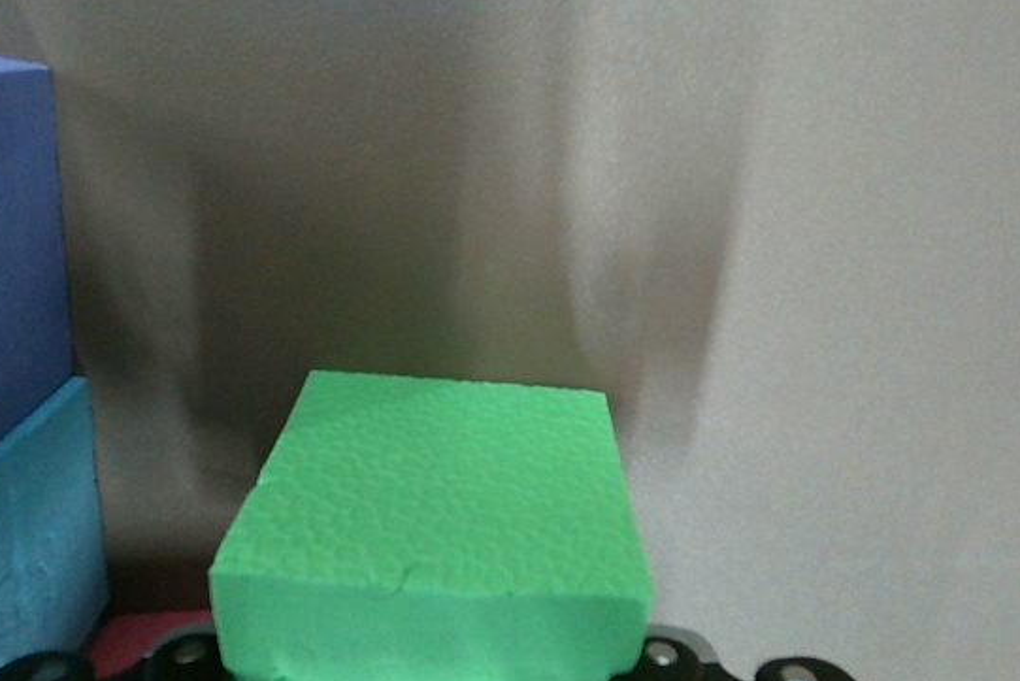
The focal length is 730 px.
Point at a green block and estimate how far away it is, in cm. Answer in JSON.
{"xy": [432, 585], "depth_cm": 9.7}
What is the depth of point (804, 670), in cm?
10.6
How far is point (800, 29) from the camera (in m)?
0.125
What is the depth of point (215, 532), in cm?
16.4
